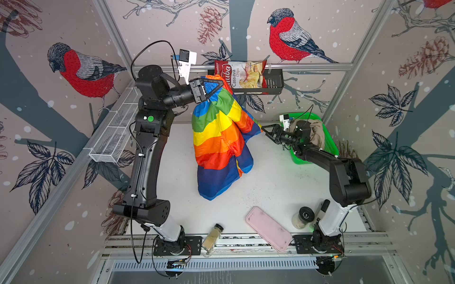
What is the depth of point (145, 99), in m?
0.45
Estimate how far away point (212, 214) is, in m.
0.83
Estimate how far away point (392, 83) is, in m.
0.73
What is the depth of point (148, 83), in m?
0.40
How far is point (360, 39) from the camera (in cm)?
87.4
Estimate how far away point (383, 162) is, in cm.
78.1
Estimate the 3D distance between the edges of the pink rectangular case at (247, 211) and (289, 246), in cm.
21.6
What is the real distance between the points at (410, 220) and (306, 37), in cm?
91.8
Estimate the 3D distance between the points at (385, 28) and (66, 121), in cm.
137.7
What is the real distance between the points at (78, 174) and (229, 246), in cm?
64.5
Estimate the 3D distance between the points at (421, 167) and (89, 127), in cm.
127.8
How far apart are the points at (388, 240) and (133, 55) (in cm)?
152.7
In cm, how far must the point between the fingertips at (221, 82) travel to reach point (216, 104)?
7.1
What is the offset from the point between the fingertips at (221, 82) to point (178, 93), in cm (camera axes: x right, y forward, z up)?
-11.7, -5.5, -4.8
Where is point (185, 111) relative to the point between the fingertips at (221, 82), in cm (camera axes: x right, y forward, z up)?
-11.0, -1.0, -9.0
